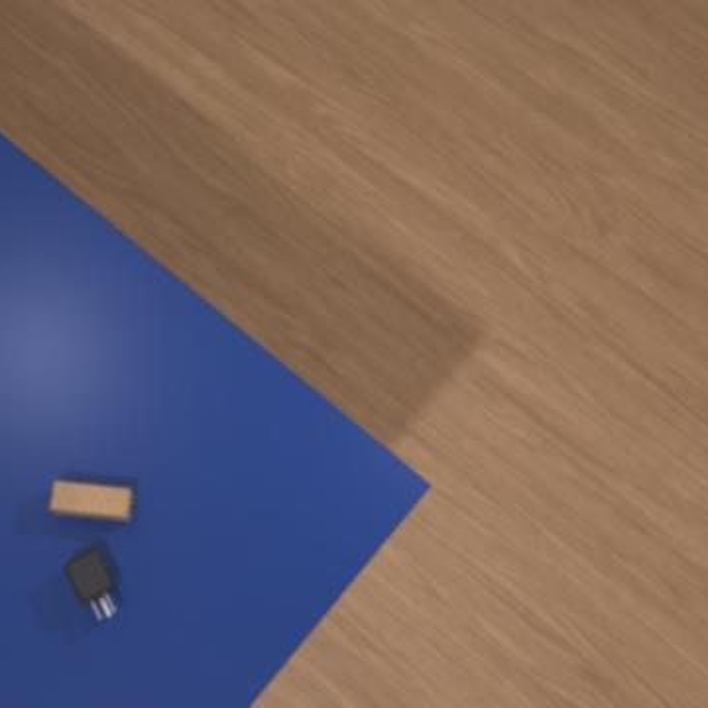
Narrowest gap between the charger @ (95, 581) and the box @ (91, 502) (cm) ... 2.9
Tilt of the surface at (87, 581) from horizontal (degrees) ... 1
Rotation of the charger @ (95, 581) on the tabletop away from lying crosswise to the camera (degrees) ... 60
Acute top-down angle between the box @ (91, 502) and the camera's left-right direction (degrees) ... 5
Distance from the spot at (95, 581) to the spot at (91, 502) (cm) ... 6.6
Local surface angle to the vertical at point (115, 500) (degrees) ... 90
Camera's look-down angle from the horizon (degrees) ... 72
